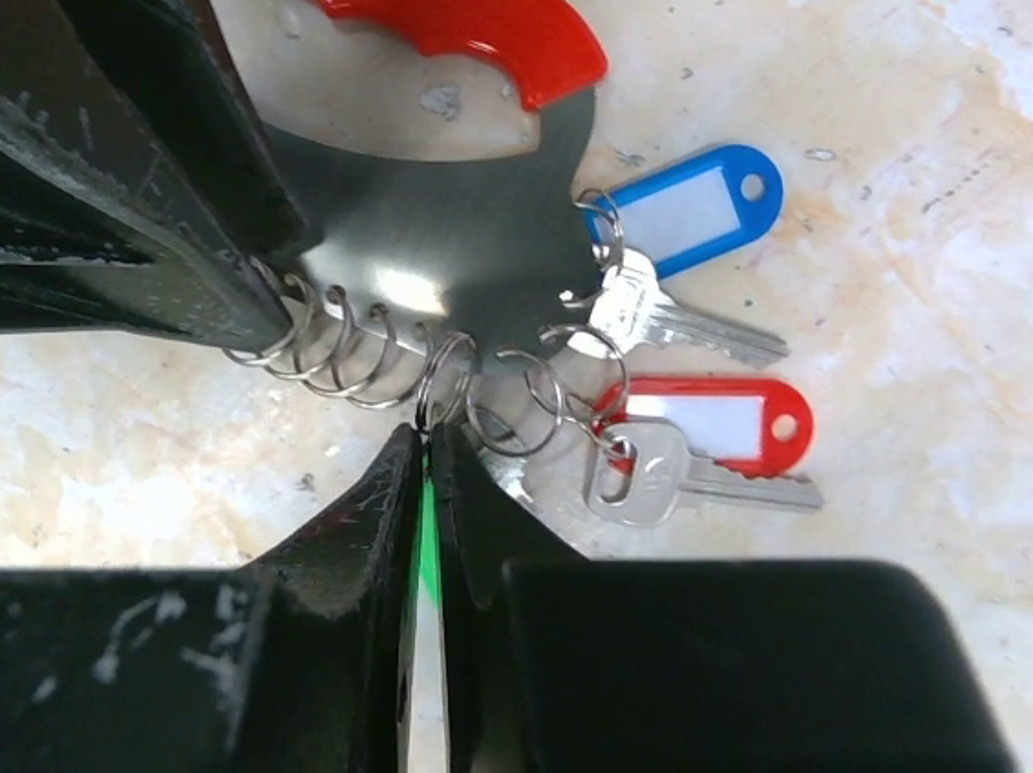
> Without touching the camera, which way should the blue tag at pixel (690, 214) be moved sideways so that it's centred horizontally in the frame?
left
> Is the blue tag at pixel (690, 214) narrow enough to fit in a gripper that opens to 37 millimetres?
yes
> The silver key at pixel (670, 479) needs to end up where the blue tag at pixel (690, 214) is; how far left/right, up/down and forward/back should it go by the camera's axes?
right 4 millimetres, up 59 millimetres and back 3 millimetres
